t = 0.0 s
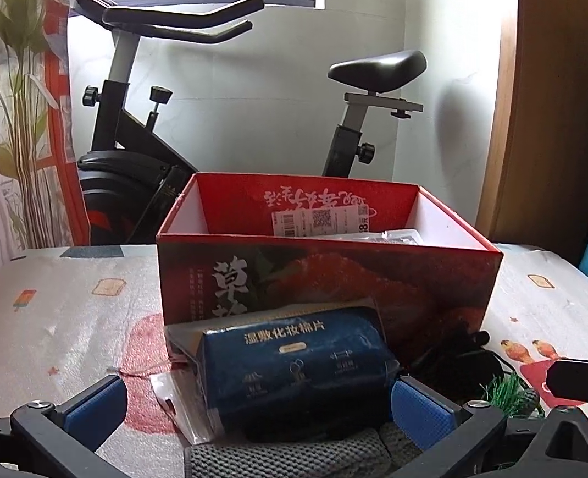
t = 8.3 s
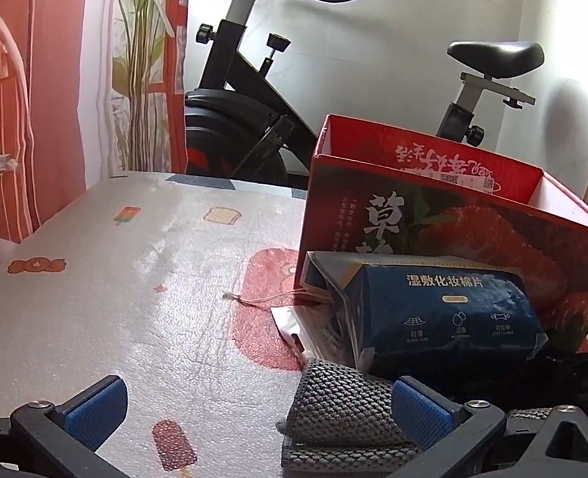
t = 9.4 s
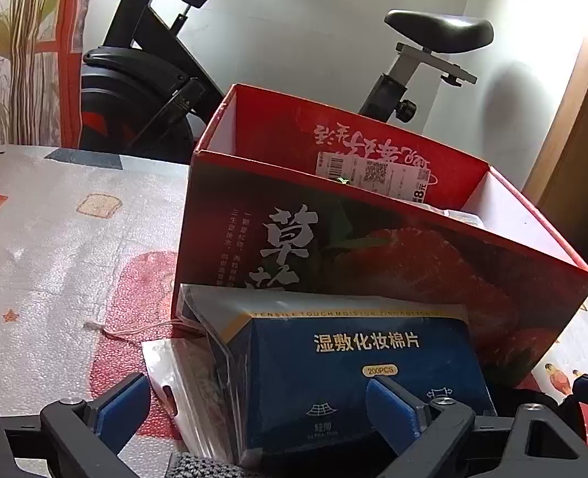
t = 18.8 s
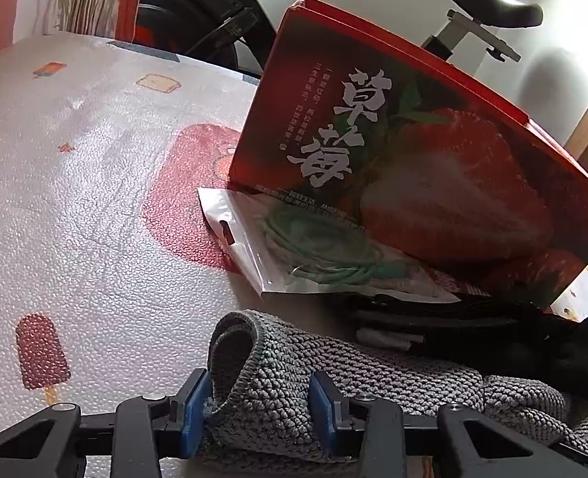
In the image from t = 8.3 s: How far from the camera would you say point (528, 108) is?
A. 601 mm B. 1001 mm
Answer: B
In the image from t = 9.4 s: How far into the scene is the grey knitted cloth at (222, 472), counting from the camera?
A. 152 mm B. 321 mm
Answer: A
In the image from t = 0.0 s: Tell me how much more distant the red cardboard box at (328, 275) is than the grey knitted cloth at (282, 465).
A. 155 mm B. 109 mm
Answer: B
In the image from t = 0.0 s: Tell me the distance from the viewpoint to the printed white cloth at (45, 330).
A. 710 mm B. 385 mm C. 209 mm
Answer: B
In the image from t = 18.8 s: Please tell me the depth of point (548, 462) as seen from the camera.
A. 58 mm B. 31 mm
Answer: A
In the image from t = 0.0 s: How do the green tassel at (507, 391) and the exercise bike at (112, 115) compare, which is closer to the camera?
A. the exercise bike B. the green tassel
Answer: B
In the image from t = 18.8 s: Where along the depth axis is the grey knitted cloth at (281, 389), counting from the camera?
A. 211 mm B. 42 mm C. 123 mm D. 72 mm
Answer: C
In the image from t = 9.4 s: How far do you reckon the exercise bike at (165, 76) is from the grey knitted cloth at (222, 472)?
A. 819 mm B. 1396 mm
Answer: A
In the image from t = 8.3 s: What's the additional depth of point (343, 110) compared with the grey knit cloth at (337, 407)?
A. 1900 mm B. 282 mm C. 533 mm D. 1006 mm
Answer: D
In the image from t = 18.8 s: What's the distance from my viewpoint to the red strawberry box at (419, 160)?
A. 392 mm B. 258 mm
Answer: B
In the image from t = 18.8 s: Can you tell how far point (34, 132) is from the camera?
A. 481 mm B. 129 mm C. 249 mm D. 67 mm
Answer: C
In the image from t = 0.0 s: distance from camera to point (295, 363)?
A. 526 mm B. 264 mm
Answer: B
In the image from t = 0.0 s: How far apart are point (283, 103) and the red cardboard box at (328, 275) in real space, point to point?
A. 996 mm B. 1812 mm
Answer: A
